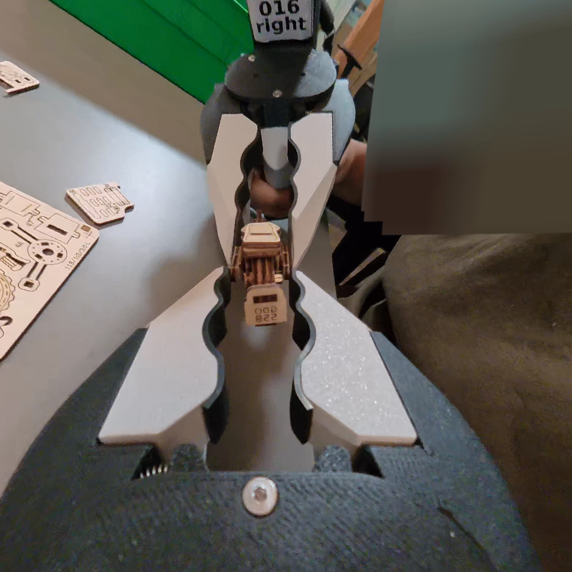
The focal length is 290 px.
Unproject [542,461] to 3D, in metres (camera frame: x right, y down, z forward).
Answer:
(0.109, 0.075, 0.129)

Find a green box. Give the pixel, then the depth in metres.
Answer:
(143, 1), 0.285 metres

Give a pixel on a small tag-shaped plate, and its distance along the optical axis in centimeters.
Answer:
(265, 306), 11.4 centimeters

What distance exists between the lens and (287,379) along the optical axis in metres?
0.199

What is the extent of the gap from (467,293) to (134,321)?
0.208m

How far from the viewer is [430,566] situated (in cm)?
4.2

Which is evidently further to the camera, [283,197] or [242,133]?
[283,197]

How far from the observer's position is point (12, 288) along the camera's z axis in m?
0.123

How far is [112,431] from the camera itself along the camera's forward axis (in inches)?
2.36

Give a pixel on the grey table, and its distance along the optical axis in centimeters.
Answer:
(99,128), 22.2 centimeters

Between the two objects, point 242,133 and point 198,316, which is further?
point 242,133

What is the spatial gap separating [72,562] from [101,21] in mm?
430

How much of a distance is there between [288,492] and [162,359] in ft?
0.160

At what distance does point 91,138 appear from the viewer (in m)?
0.211

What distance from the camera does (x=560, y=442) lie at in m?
0.129

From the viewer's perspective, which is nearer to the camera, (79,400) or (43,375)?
(79,400)

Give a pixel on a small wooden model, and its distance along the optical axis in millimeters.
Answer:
(261, 252), 117 millimeters

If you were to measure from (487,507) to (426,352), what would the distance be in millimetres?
146

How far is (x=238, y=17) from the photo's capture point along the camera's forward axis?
301 mm

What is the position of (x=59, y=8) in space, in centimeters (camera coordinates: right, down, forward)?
(-22.3, -27.1, 28.1)

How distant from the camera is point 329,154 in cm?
16.9
